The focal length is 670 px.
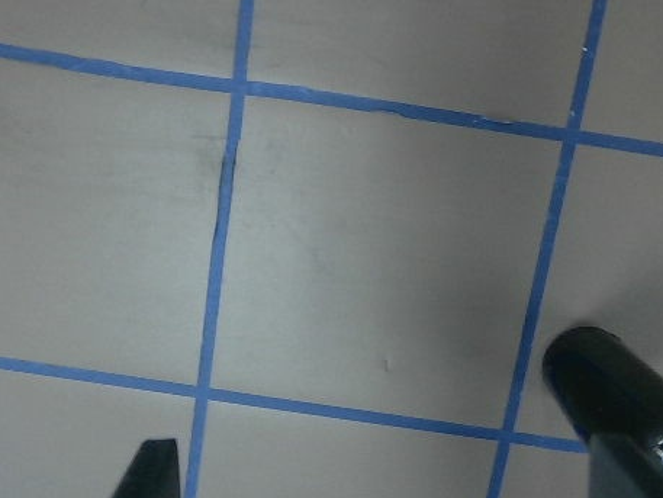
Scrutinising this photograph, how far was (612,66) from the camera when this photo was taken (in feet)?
1.528

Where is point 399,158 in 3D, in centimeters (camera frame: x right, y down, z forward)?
(4.9, -6.5, 48.4)

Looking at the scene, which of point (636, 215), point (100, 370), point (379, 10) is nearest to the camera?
point (379, 10)

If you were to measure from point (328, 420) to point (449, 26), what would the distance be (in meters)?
0.311

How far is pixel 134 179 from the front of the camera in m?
0.490

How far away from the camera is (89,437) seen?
54.2cm

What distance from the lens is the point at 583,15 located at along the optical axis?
0.457m

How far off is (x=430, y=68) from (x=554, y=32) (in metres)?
0.090

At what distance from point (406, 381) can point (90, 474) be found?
0.265 m

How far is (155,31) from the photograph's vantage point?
0.463m

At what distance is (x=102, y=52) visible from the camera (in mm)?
467

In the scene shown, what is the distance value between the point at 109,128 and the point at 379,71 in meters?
0.198

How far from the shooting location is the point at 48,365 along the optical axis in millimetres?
527

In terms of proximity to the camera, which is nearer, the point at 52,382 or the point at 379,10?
the point at 379,10

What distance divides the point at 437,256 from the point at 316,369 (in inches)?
5.04

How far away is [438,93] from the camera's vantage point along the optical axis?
47.2 cm

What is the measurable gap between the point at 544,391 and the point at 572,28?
27.3 centimetres

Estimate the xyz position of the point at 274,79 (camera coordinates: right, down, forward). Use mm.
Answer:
(-40, -121, 470)

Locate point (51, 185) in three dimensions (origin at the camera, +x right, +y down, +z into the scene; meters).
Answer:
(-0.206, -0.047, 0.491)

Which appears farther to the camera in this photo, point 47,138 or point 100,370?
point 100,370

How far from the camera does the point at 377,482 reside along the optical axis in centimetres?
55.0

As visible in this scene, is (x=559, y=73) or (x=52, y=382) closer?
(x=559, y=73)

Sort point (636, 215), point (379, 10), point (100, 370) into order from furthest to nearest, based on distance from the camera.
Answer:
point (100, 370) > point (636, 215) > point (379, 10)
